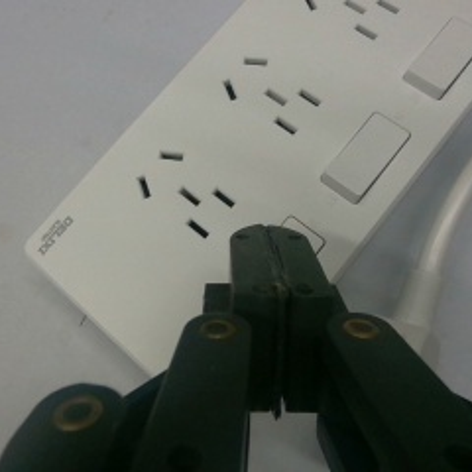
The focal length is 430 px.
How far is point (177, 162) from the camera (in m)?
0.141
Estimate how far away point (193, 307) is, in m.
0.128
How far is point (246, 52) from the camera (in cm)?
14.8
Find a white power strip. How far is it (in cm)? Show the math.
Position in the image: (290, 132)
Opposite edges: (202, 51), (383, 218)
Size in the image = sqrt((383 - 202)^2 + (218 - 51)^2) = 246 px
Physical size: about 8.4 cm
Depth = focal length * physical size / size in the image = 430 * 8.4 / 246 = 14.7 cm
